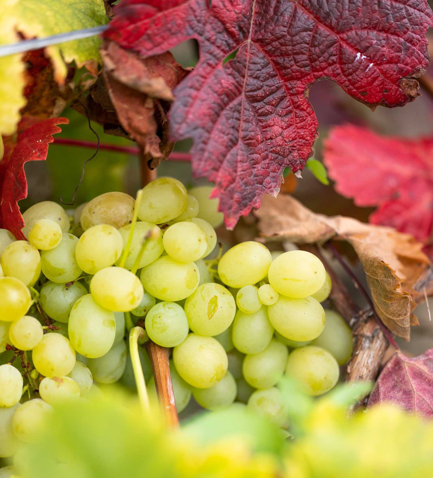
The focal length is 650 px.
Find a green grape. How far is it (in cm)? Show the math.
Position in the image: (91, 327)
Opposite edges: (85, 295), (97, 357)
Span in the image = √((97 - 85)² + (357 - 295)²) = 63 px
Real span ≈ 2.2 cm
Distance = focal length · real span / span in the image = 650 · 2.2 / 63 = 22.7 cm
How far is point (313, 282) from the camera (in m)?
0.242
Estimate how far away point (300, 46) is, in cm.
25.2
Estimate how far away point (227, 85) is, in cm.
24.0
